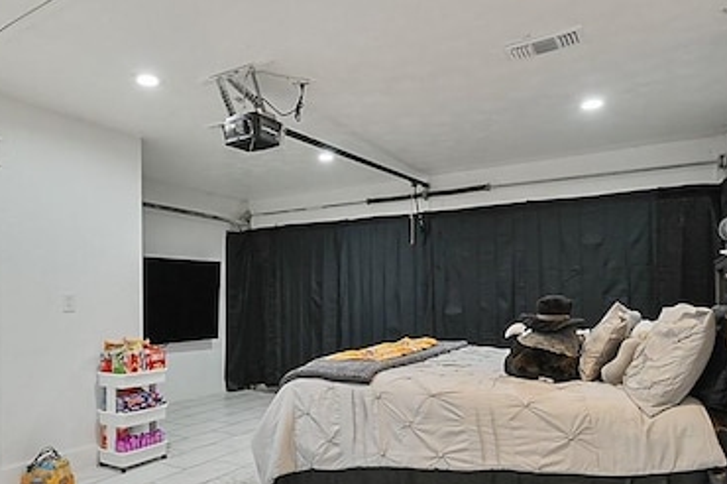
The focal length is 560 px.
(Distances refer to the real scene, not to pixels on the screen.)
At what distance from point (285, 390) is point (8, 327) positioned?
1928mm

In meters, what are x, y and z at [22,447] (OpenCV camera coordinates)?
(-2.28, 1.37, 3.32)

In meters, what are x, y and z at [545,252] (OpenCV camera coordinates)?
(1.70, 0.14, 5.69)

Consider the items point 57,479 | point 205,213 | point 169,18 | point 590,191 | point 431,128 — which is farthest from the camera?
point 205,213

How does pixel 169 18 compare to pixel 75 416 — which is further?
pixel 75 416

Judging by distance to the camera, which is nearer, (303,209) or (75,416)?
(75,416)

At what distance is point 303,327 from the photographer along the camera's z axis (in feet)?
22.9

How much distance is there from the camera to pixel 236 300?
7.26 m

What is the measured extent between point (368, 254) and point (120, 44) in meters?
4.18

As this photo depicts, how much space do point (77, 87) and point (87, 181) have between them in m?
0.81

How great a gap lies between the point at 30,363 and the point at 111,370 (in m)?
0.58

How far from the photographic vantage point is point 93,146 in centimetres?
401

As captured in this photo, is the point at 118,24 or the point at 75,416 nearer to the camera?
the point at 118,24

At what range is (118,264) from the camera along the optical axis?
13.5 feet

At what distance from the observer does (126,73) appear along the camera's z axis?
3.23 m

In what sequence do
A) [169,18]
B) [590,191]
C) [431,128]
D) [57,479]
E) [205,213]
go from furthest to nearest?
1. [205,213]
2. [590,191]
3. [431,128]
4. [57,479]
5. [169,18]

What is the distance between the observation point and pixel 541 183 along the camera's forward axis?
19.2 feet

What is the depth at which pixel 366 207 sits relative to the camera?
6.82m

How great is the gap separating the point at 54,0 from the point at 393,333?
4821mm

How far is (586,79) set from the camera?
3835 mm

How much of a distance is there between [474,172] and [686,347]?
13.2ft

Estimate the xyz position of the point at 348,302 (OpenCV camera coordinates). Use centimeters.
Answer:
(-21, 74, 672)

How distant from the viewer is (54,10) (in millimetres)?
2515
